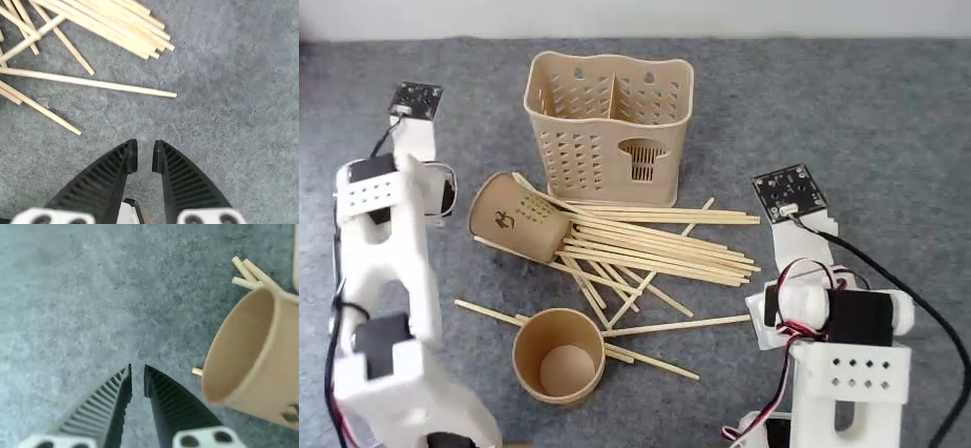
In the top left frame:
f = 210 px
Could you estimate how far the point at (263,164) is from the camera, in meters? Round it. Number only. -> 0.25
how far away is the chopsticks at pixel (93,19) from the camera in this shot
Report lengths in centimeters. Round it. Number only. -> 21
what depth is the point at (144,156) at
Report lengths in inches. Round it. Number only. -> 9
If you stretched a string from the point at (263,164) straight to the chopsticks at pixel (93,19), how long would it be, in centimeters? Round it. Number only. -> 25
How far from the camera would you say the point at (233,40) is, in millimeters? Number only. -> 228
